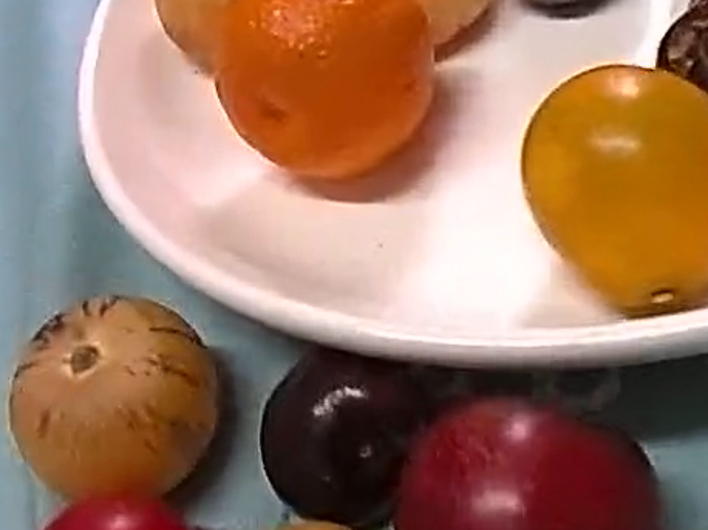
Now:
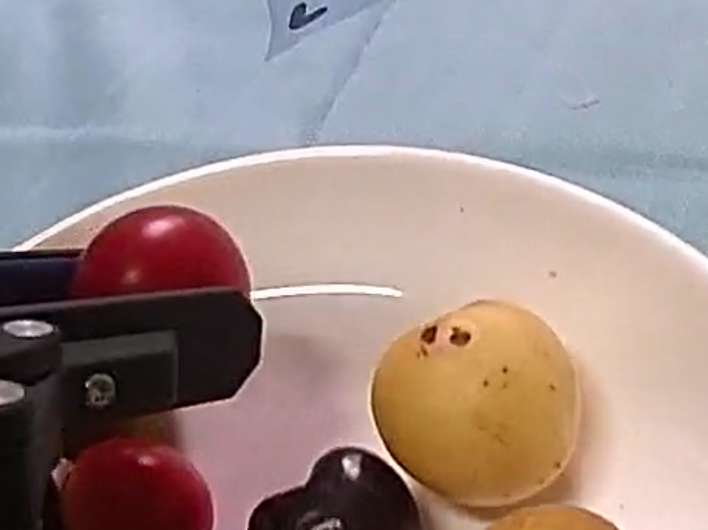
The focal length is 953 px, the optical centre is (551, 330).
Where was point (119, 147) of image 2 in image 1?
out of view
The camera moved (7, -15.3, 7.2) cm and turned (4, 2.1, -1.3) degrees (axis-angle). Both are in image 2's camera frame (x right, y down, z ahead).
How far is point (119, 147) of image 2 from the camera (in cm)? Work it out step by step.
In image 1: out of view, so can't triangulate
Depth ~ 29.0 cm
